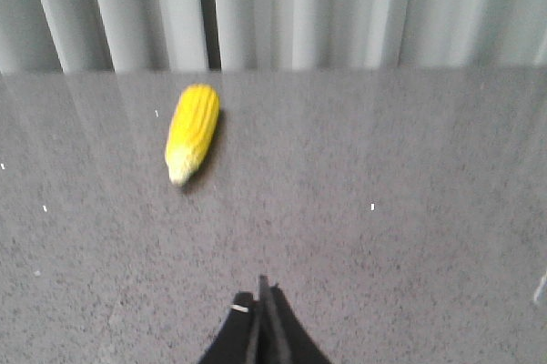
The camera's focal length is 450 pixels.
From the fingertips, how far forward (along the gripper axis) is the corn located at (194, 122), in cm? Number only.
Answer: 40.7
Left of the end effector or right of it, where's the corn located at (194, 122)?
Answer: left
